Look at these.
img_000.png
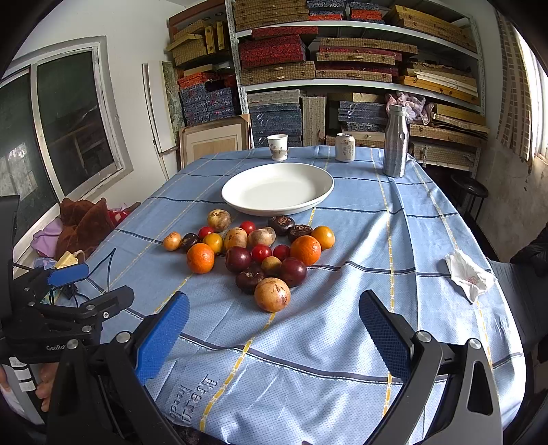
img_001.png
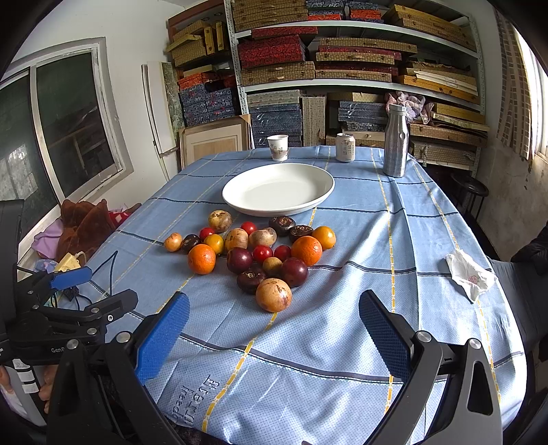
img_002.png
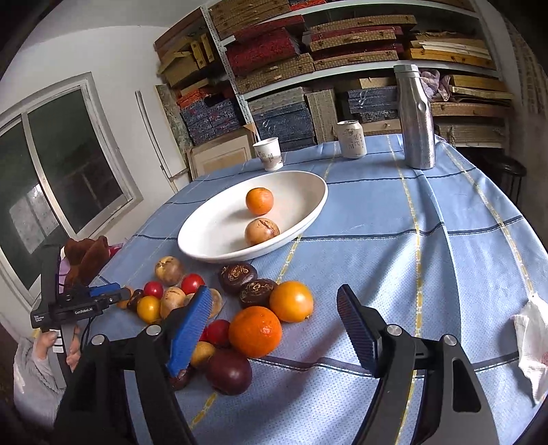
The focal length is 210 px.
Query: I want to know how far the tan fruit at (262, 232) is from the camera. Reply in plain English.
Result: It's about 25.3 cm away.
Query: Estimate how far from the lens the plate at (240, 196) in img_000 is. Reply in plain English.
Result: About 49.2 cm from the camera.
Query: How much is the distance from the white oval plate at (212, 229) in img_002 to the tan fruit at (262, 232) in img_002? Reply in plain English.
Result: Estimated: 15.3 cm.
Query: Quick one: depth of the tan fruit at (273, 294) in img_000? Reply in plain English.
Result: 23.9 cm from the camera.
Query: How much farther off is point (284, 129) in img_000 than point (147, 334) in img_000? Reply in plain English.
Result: 137.9 cm behind.
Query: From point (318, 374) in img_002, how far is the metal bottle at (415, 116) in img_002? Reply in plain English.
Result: roughly 42.1 cm
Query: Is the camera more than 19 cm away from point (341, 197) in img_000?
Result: yes
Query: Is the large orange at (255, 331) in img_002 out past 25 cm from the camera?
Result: no
